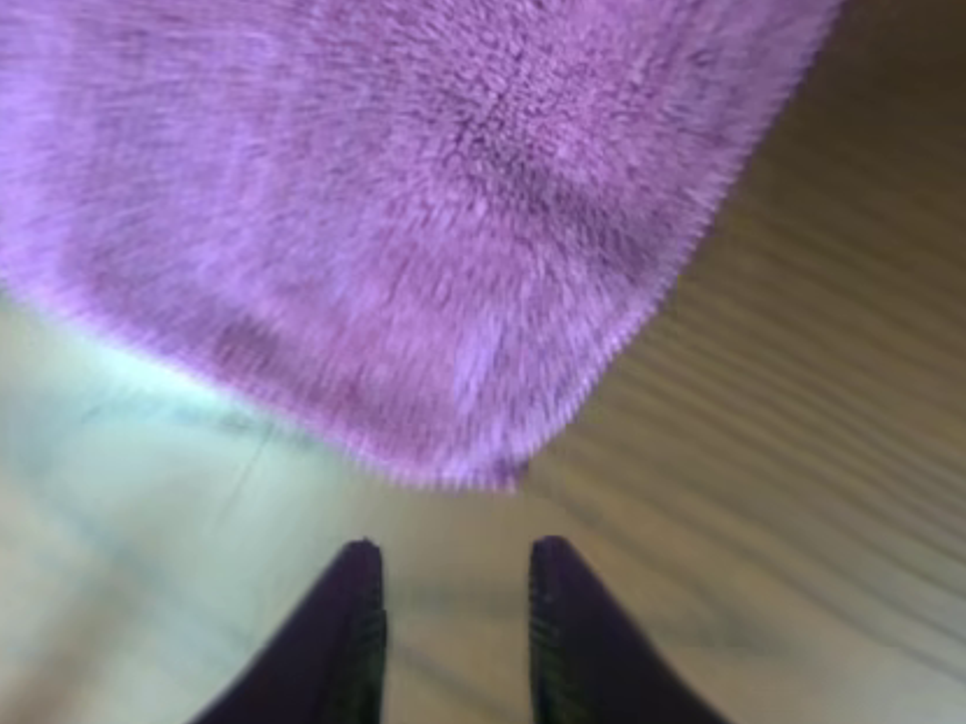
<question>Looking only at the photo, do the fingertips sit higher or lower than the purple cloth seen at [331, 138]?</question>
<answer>The fingertips are lower in the photo.</answer>
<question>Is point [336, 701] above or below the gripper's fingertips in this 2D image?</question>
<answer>In the 2D image, point [336, 701] is below the gripper's fingertips.</answer>
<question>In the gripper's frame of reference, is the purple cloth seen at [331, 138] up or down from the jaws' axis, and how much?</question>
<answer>Shift 4.2 cm up.</answer>
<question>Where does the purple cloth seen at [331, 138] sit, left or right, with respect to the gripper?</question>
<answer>Left, as far as I can tell.</answer>
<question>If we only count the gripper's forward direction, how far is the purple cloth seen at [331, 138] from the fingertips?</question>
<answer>Approximately 7.5 cm.</answer>
